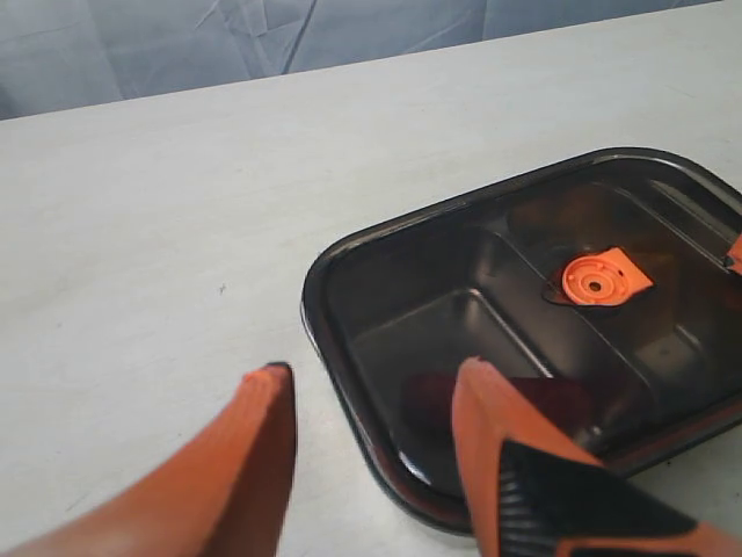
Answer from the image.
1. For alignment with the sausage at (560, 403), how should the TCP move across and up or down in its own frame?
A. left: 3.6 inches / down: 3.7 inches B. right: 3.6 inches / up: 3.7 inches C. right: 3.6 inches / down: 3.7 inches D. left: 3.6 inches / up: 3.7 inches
C. right: 3.6 inches / down: 3.7 inches
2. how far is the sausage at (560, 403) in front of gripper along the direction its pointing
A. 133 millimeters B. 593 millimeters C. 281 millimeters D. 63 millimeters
A. 133 millimeters
